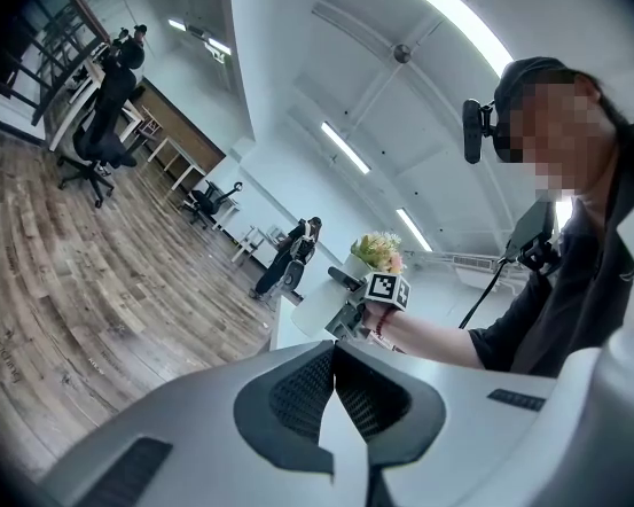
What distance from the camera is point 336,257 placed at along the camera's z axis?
4.528 meters

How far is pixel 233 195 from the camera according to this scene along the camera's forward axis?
3975 millimetres

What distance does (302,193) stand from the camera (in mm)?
4258

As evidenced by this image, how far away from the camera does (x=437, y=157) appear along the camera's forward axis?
2.316 metres

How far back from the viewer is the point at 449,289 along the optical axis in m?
3.611

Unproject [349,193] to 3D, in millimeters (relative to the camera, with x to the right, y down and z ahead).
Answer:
(847, -1621, 4470)

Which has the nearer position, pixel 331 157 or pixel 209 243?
pixel 209 243

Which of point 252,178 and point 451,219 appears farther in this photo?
point 252,178

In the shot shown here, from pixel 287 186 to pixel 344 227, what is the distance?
1806 millimetres

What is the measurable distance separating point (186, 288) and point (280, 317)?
1.533 m

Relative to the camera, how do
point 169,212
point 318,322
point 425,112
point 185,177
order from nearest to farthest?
point 318,322, point 425,112, point 169,212, point 185,177

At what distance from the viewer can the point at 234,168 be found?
153.91 inches

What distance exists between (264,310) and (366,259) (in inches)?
85.34

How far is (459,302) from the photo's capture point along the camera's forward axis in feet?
10.574

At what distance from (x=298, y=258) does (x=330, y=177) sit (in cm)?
283.2

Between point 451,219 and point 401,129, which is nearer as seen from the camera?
point 401,129

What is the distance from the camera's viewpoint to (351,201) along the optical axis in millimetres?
4493

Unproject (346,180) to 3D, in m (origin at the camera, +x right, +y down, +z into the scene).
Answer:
(0.775, -1.945, 4.384)

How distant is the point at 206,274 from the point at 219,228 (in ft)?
8.084

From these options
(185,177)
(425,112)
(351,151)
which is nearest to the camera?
(425,112)

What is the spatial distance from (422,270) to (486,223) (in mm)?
2603

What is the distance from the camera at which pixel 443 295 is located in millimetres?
3678

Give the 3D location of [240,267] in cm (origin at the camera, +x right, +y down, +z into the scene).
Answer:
(-135.6, 25.0, 295.3)
